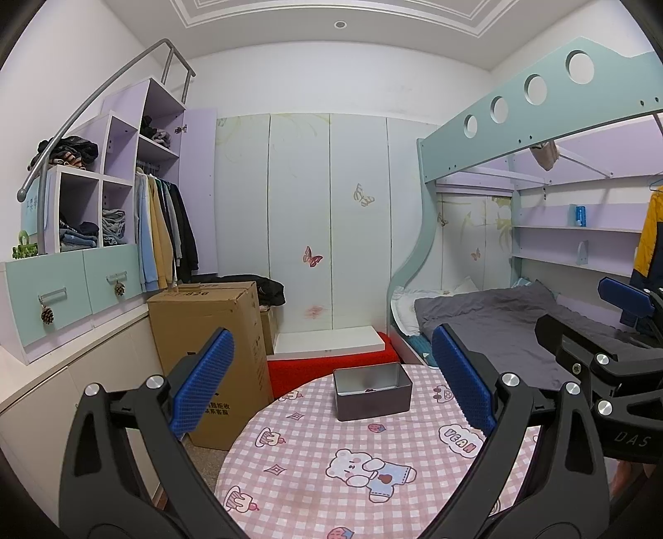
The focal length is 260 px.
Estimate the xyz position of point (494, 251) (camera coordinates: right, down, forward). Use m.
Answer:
(1.271, -0.030, 1.745)

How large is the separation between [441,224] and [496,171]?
55.5 centimetres

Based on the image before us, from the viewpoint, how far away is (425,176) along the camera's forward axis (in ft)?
5.178

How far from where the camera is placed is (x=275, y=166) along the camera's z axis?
1.538 metres

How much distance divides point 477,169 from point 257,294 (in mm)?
1382

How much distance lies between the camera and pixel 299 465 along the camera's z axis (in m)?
0.294

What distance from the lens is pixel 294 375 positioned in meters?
1.292

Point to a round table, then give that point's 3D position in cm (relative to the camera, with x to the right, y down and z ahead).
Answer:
(322, 467), at (-1.7, 32.3, 29.0)

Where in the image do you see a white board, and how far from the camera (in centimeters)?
[331,352], 136.4 centimeters

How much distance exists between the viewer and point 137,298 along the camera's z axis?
90.8 cm

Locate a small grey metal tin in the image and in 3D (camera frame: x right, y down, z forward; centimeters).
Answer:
[371, 392], at (6.8, 24.3, 40.5)

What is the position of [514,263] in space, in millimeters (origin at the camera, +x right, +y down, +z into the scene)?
(1511, 72, 1760)

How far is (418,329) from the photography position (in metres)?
1.389

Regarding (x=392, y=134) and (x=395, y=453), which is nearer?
(x=395, y=453)

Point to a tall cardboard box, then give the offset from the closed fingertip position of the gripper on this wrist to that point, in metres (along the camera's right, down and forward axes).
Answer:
[185,326], offset (-0.584, 0.246, 0.734)

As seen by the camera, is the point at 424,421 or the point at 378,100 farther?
the point at 378,100

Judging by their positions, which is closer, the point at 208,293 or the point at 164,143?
the point at 208,293

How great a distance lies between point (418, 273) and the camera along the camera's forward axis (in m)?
1.694

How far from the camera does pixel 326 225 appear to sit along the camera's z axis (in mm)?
1609

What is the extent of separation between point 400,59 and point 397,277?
1.728m

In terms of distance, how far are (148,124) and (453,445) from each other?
1797 mm
